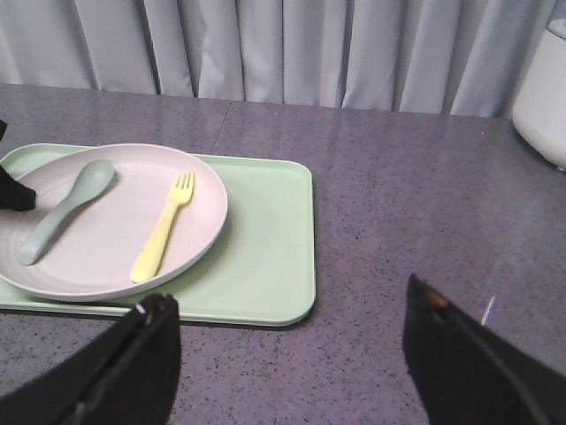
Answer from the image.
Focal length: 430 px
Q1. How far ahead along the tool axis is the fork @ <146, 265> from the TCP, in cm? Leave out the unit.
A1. 25.4

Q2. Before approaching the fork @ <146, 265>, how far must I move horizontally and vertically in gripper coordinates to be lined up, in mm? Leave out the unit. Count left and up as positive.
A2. 127, -122

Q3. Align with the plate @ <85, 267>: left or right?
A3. left

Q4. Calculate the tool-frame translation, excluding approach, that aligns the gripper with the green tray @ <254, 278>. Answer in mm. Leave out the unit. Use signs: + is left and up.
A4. 29, -136

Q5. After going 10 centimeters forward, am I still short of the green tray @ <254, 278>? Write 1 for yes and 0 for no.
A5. 1

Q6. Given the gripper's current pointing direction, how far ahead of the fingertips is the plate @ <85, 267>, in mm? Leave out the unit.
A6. 255

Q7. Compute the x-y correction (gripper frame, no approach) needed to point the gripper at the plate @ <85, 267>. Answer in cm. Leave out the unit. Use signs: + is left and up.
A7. 18.3, -12.6

